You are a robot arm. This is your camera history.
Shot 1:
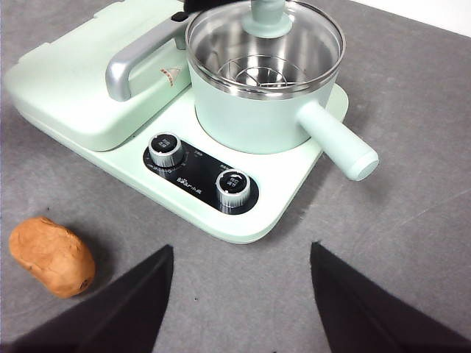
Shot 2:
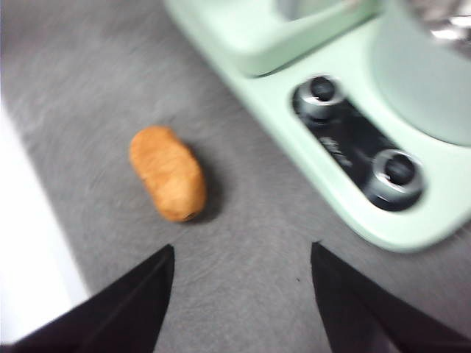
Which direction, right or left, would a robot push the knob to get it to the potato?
left
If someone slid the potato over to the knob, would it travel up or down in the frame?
up
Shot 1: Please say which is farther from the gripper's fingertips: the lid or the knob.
the lid
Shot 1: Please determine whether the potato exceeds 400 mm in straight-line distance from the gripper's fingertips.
no
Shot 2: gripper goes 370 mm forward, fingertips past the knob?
yes
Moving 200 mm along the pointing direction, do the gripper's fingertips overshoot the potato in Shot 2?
yes
